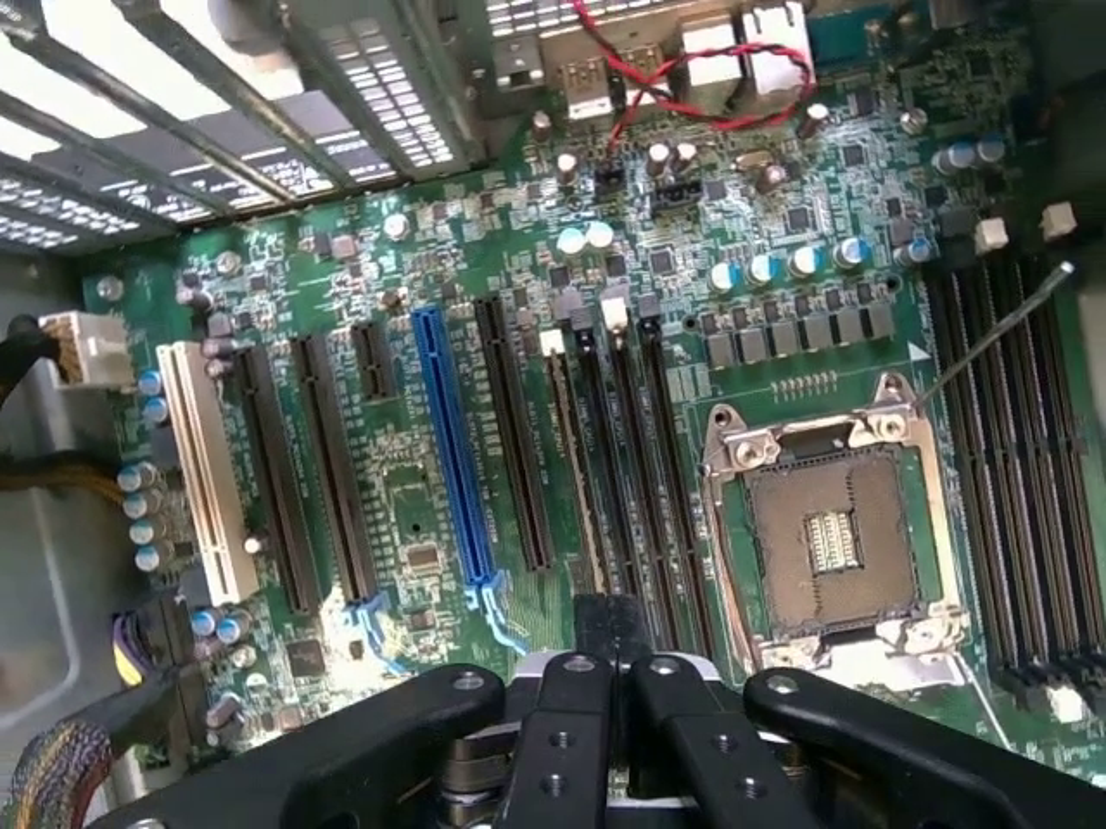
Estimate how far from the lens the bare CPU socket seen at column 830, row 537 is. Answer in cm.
approx. 22.2 centimeters
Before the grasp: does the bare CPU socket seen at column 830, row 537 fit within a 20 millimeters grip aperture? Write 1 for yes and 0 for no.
0
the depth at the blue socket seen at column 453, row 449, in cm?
approx. 21.8 centimeters
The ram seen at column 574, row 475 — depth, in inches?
approx. 8.8 inches
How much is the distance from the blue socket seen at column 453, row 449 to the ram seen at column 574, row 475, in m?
approx. 0.040 meters
